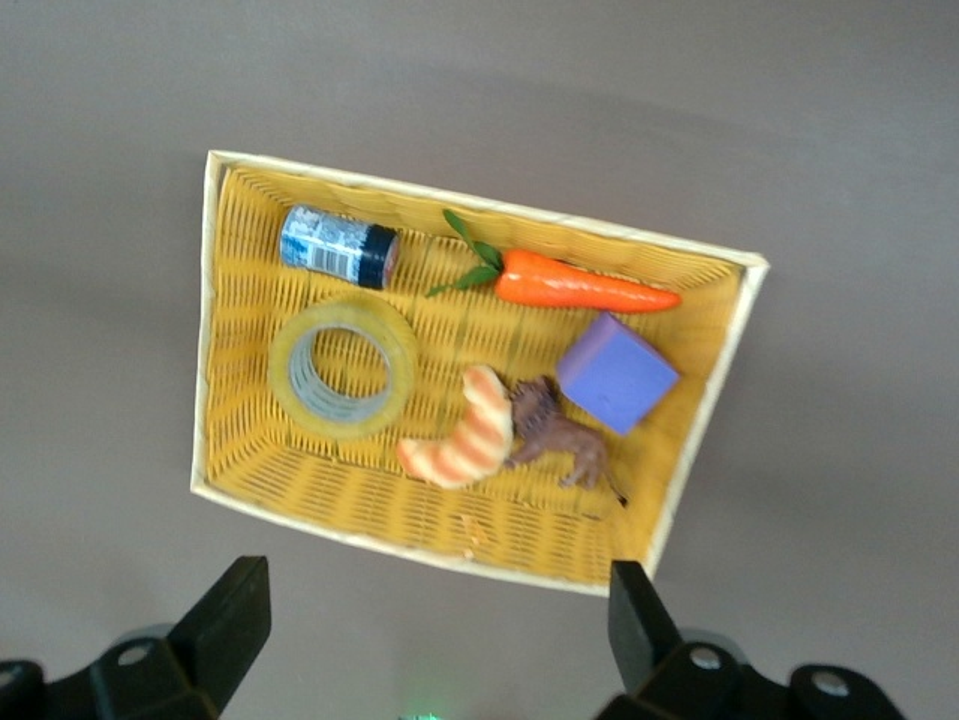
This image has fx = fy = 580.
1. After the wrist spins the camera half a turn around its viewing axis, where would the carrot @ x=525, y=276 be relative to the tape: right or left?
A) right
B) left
B
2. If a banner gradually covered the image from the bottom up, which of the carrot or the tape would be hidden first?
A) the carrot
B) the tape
B
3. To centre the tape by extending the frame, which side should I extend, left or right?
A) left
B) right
A
